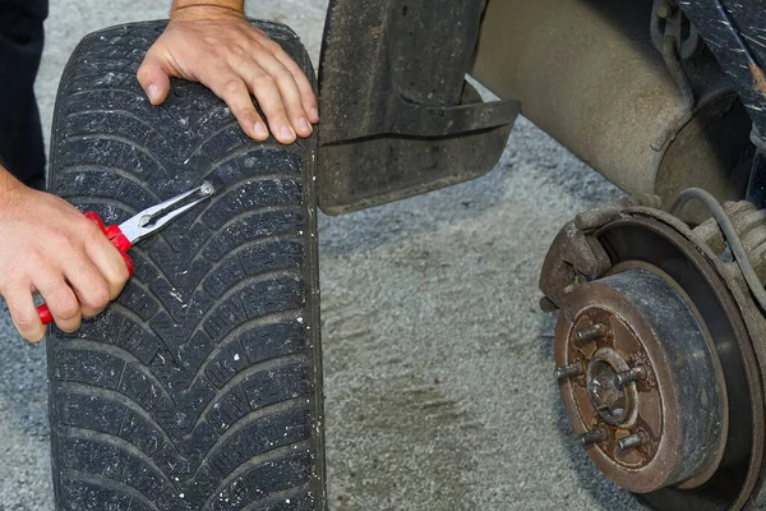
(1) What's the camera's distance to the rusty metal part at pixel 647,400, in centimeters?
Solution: About 137.6 cm.
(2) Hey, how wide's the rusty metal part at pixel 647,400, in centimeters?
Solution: Close to 17.6 cm.
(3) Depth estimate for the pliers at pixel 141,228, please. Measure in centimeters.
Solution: I'd estimate 139.4 cm.
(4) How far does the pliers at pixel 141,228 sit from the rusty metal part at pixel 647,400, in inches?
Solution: About 17.3 in, straight-line.
